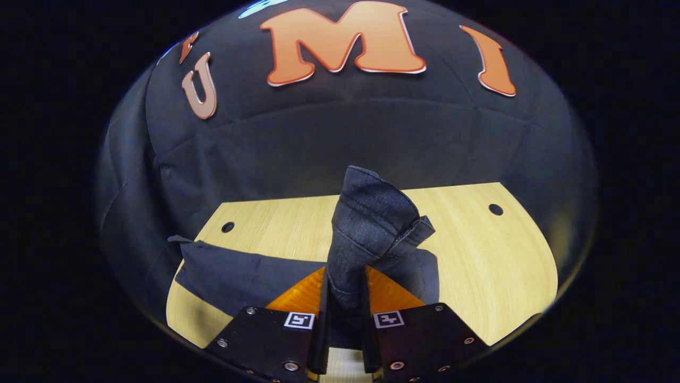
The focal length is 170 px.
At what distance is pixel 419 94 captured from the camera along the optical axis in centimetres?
30.1

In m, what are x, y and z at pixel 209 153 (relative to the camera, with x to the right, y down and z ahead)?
(-0.480, -0.175, 0.470)

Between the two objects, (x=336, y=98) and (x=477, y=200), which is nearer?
(x=336, y=98)

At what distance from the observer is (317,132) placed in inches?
16.06

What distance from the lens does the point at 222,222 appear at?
1.705ft

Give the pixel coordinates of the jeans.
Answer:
(372, 223)

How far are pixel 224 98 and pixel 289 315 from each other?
564 mm

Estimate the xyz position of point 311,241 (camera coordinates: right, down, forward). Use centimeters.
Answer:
(-7.4, 12.8, 41.2)

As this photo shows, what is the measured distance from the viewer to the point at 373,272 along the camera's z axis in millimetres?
118

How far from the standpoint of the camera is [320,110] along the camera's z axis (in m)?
0.363

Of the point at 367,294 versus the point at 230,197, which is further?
the point at 230,197

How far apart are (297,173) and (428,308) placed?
1.668ft

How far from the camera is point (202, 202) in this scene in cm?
65.6

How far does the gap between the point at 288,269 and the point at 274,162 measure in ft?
1.158

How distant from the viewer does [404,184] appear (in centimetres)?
51.5

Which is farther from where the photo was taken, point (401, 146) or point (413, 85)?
point (401, 146)

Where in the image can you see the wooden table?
(478,255)

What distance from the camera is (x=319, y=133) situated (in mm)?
410

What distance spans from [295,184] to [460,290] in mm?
568
